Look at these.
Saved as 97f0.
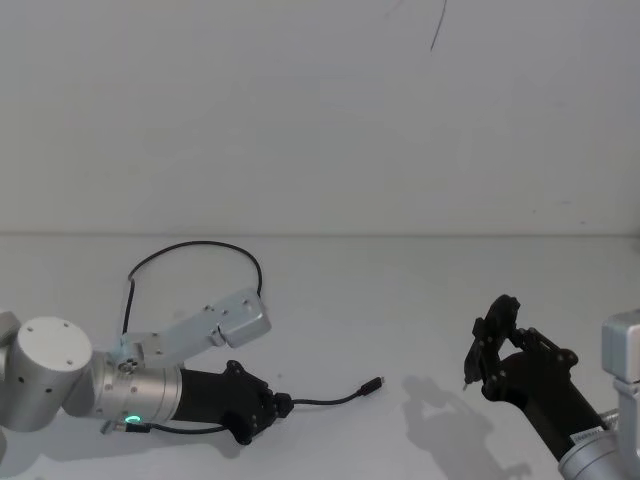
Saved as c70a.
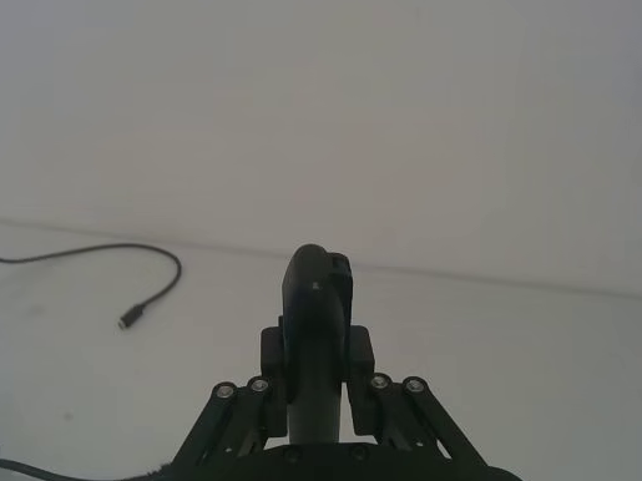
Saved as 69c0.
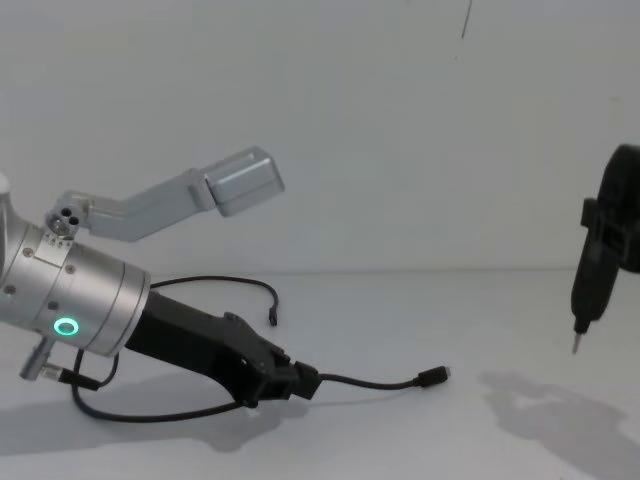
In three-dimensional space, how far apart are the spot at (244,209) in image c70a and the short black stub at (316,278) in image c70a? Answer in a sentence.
As the crow flies, the spot at (244,209) in image c70a to the short black stub at (316,278) in image c70a is 0.493 m.
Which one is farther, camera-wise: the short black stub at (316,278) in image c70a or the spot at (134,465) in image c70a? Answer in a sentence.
Of the short black stub at (316,278) in image c70a and the spot at (134,465) in image c70a, the more remote from the camera is the spot at (134,465) in image c70a.
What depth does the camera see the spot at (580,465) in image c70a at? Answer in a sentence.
Looking through the camera, the spot at (580,465) in image c70a is about 0.365 m away.
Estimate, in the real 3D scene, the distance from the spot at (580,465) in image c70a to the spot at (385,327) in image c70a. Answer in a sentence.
The Euclidean distance from the spot at (580,465) in image c70a to the spot at (385,327) in image c70a measures 0.200 m.
